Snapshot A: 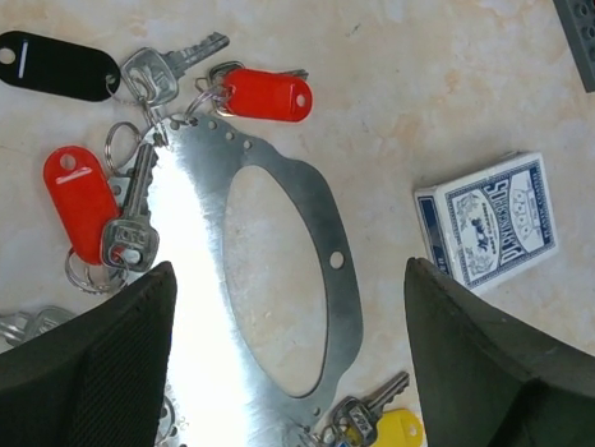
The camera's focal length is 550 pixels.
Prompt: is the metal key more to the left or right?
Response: left

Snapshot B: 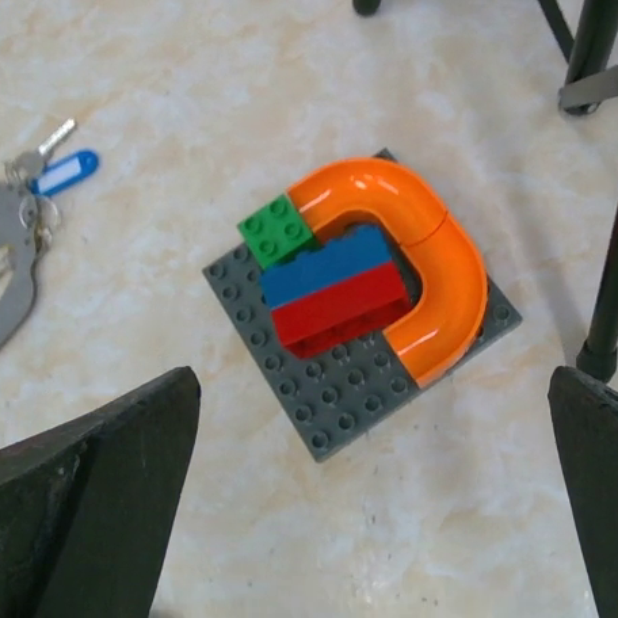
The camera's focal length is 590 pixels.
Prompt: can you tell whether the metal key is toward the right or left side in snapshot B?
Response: left

